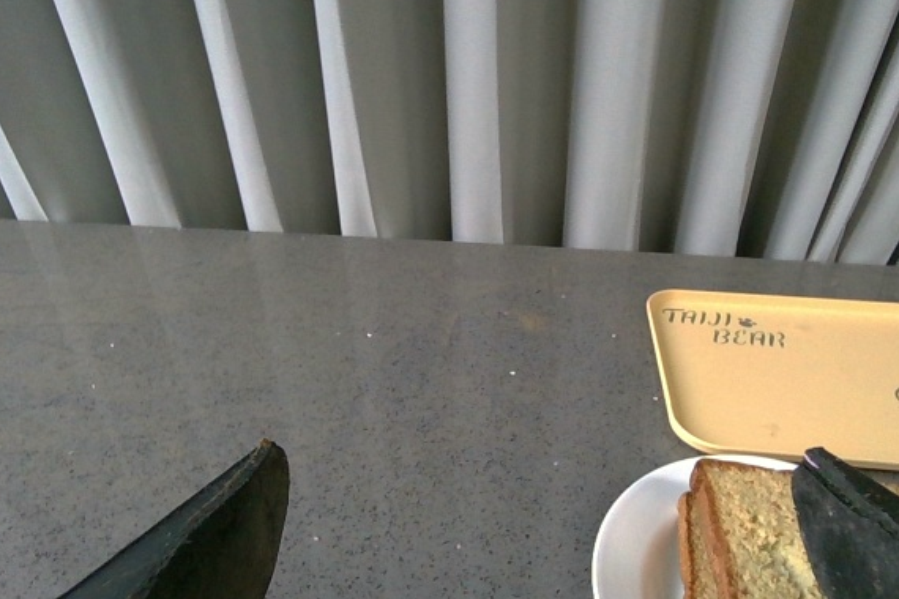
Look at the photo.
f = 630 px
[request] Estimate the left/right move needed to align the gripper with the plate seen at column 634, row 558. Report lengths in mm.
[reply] 75 mm to the right, roughly.
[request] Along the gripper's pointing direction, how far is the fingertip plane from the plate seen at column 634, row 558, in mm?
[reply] The plate seen at column 634, row 558: 154 mm.
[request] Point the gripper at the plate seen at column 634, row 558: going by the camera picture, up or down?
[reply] The gripper should go down.
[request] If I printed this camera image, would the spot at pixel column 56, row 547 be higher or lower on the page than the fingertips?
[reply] The spot at pixel column 56, row 547 is lower in the camera image.
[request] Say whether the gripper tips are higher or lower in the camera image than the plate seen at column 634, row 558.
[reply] The gripper tips are higher in the camera image.
